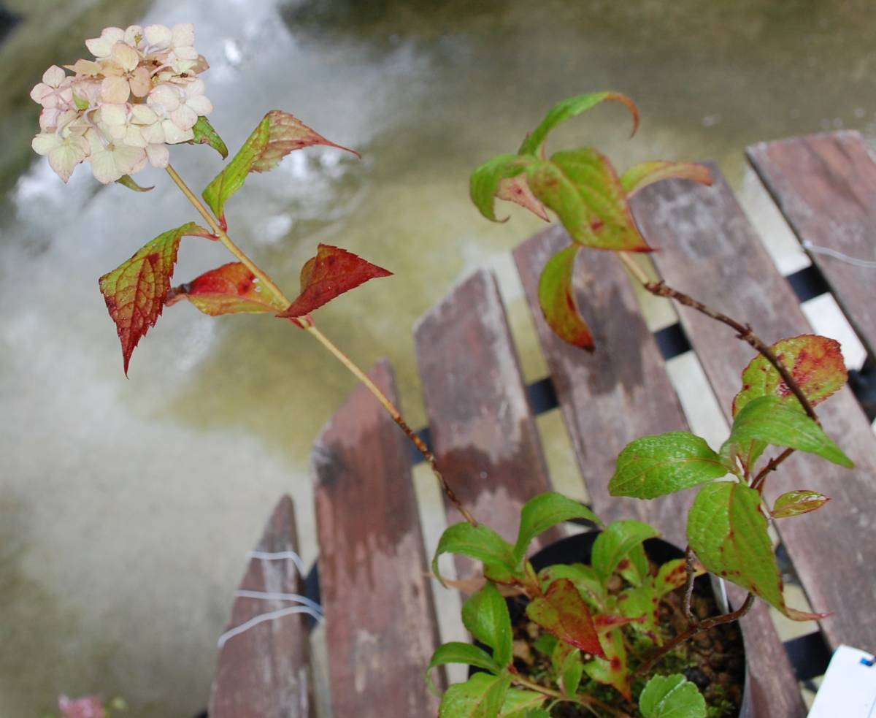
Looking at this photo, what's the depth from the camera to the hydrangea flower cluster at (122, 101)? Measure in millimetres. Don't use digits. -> Five hundred ninety-five millimetres
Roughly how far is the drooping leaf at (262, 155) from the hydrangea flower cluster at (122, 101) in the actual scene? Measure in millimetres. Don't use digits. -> Eighty-eight millimetres
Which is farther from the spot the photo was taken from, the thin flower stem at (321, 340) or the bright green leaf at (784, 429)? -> The thin flower stem
